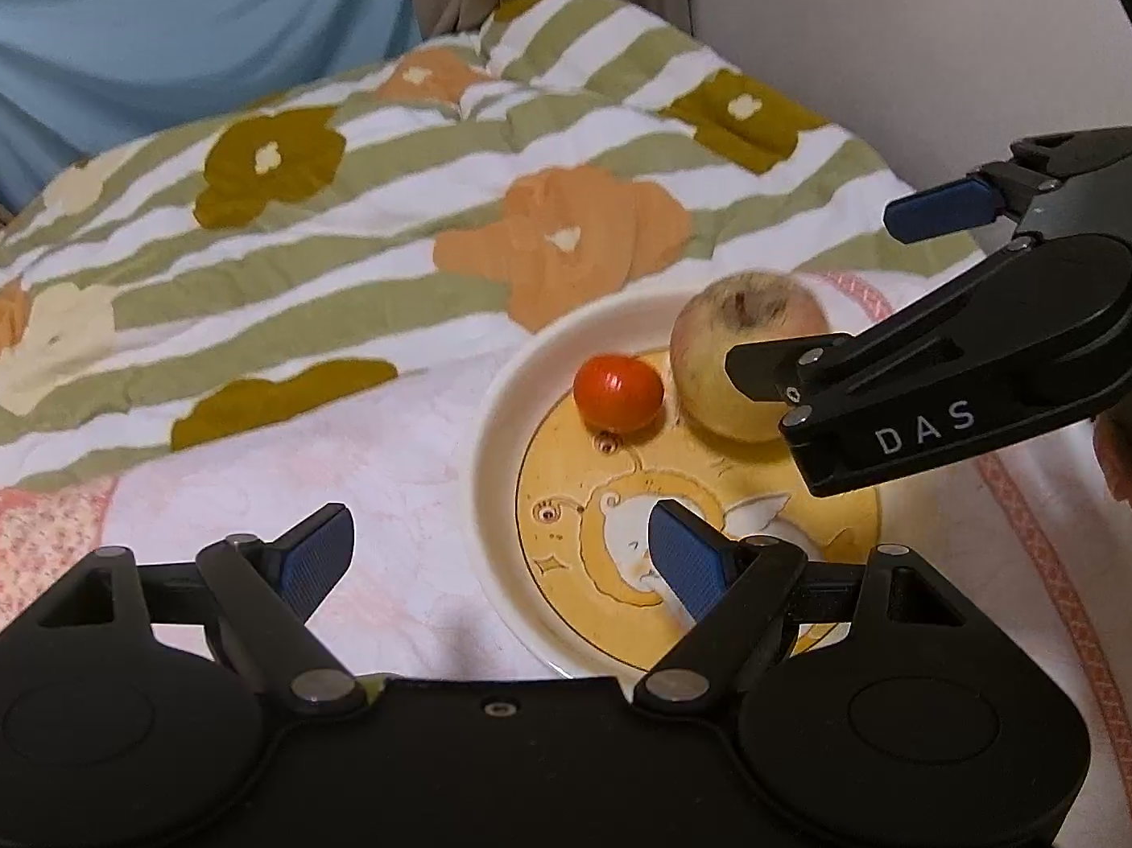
For my lab report, what is the width of the mandarin @ x=618, y=392, in centimetres?
3.8
So how far away from us is the mandarin @ x=618, y=392 in this picture, in centimetres?
24.7
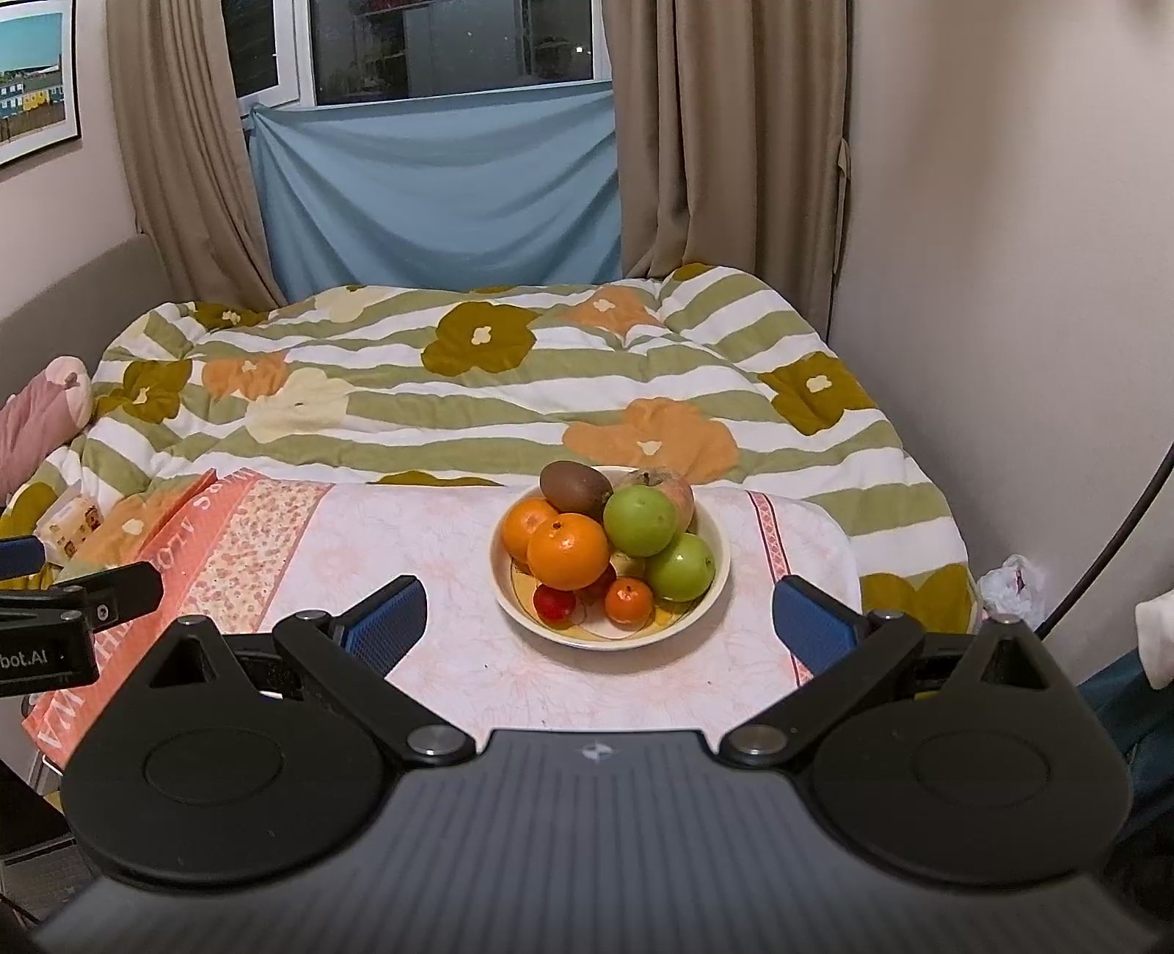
So how far away from us is the small mandarin @ x=628, y=599 in this picture, in centimetres?
39.3
